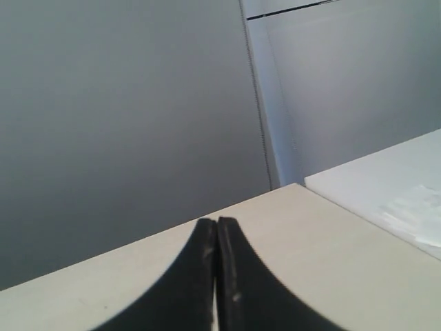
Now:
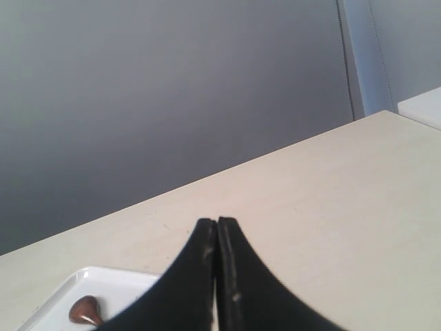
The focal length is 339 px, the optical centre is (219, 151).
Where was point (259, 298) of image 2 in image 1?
on the gripper
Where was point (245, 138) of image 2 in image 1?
[171, 202]
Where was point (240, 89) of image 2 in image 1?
[167, 155]
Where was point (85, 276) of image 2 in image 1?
out of view
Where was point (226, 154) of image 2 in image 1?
[150, 217]
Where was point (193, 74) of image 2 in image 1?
[121, 139]
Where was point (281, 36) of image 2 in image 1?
[207, 110]
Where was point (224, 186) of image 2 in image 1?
[147, 255]
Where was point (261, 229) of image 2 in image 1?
hidden
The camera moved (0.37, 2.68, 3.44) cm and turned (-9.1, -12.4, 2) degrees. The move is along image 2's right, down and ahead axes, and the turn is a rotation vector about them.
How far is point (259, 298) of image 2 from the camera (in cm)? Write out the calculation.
Match in image 1: it moves with the camera, so can't triangulate
Depth by eye ≈ 7.1 cm
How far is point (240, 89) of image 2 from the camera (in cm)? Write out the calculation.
Match in image 1: (167, 155)
Lens distortion: small
Without the rotation = (167, 155) rotated by (9.1, 12.4, -2) degrees = (240, 101)
Shift in y = 101 - 89 = 12 px
Pixels from centre = 101 - 151 = -50 px
Depth = (focal length · move down - pixels from centre · move ahead) / shift = (339 · 2.68 - (-50) · 3.44) / 12 = (908.52 - (-172)) / 12 = 1080.52 / 12 = 90.0 cm
